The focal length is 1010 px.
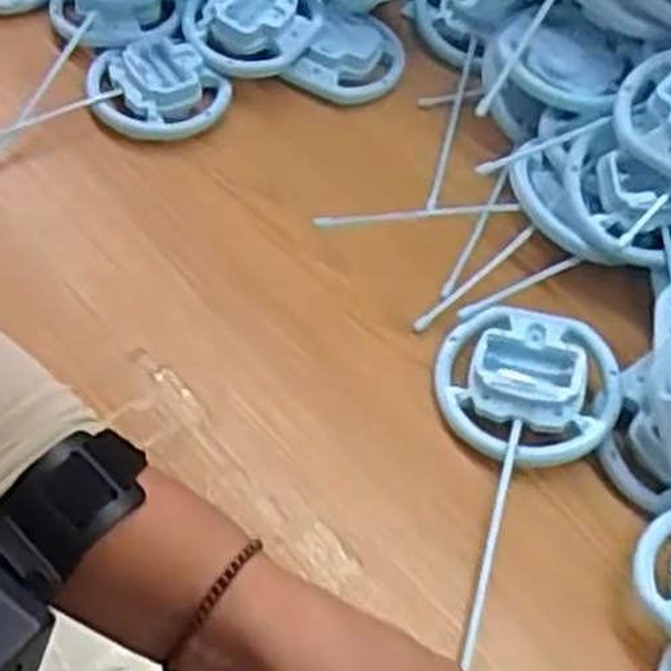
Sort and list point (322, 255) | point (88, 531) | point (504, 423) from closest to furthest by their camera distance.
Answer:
1. point (88, 531)
2. point (504, 423)
3. point (322, 255)

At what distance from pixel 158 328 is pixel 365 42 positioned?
0.955ft

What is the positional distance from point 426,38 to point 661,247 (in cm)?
27.9

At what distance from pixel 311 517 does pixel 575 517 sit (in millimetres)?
149

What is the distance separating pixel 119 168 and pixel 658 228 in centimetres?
35.9

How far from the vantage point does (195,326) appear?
639 mm

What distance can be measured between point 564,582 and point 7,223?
0.41m

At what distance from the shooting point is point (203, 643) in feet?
1.16

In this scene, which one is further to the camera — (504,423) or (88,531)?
(504,423)

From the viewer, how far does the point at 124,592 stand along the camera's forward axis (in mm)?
354

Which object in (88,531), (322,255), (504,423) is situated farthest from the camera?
(322,255)

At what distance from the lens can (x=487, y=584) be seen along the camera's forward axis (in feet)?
1.90

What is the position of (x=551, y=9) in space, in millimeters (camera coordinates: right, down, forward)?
(151, -229, 722)

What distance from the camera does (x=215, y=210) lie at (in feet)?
2.27

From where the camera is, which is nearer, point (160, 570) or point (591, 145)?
point (160, 570)

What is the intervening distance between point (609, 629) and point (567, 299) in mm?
201

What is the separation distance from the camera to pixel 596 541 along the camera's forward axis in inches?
23.53

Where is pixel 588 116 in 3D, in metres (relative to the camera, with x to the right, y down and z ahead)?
(0.165, -0.145, 0.683)

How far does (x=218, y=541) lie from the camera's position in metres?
0.36

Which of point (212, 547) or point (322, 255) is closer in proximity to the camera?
point (212, 547)

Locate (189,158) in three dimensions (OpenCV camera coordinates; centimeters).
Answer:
(-10.4, -12.6, 71.2)

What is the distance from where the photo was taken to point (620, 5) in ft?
2.28

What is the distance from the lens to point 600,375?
0.64m
